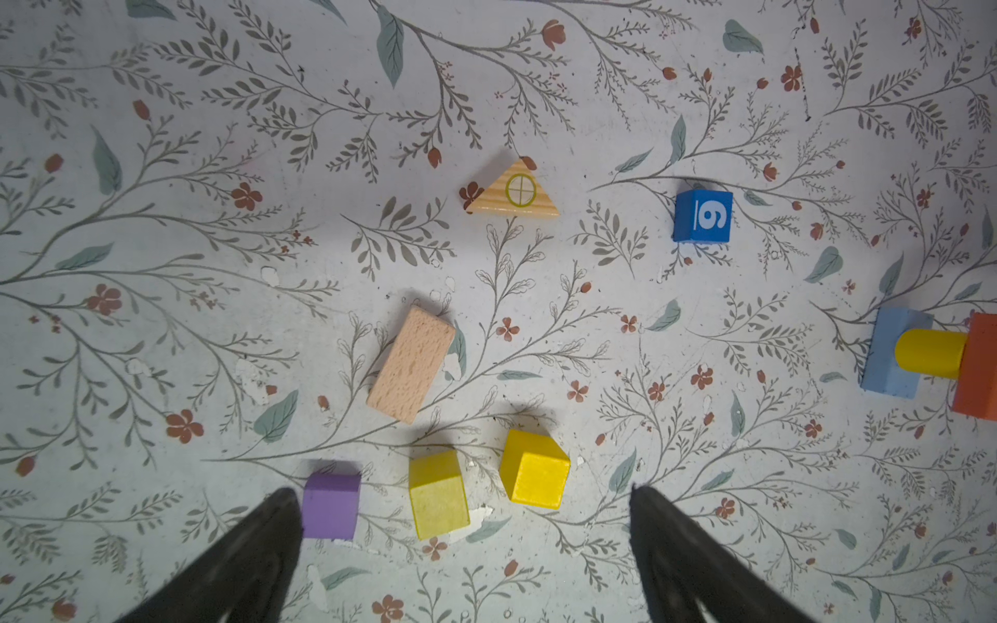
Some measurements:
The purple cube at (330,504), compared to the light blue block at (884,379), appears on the left side in the image.
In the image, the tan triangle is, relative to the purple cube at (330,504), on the right.
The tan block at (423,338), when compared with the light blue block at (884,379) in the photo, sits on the left.
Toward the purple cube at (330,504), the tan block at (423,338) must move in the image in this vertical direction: down.
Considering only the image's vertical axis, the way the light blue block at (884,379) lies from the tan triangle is down.
